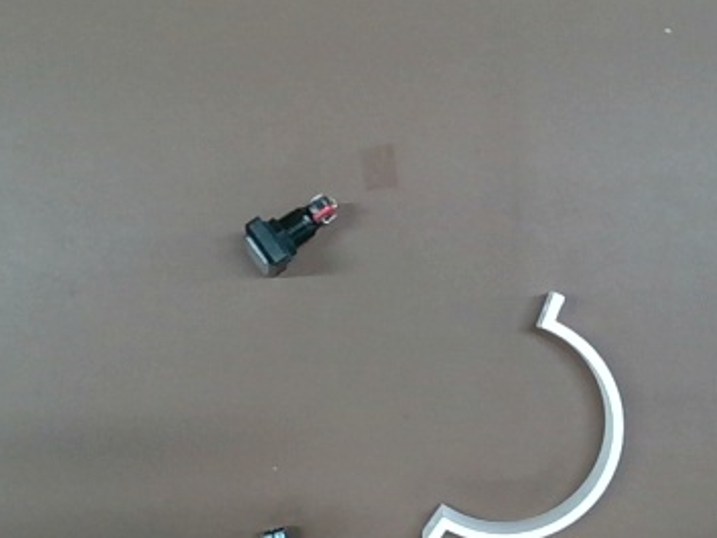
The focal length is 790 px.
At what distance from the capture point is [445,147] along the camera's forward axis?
0.55 m

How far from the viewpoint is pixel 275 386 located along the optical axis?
1.806 feet

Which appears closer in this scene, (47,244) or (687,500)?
(687,500)

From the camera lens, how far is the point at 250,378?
0.55m

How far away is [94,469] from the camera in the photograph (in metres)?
0.56

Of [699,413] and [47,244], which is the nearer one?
[699,413]

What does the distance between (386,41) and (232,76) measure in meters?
0.11

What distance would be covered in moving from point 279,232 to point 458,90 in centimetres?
15.7

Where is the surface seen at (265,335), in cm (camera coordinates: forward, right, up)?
(55.2, -6.5, -4.8)

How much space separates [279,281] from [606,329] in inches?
9.00

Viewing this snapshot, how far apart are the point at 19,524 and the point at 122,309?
176 millimetres

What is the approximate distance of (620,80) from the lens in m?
0.54

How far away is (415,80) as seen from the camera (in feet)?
1.81

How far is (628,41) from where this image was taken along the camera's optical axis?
54.4 cm

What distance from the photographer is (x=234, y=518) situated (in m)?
0.55

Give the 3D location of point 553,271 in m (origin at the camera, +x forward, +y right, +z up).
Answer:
(0.541, 0.134, -0.002)

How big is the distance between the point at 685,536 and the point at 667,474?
0.05m

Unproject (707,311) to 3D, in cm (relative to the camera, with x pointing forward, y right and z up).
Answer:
(53.3, 24.0, -2.9)

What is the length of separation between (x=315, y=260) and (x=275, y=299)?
0.128 ft

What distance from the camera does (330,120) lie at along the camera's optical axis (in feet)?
1.82
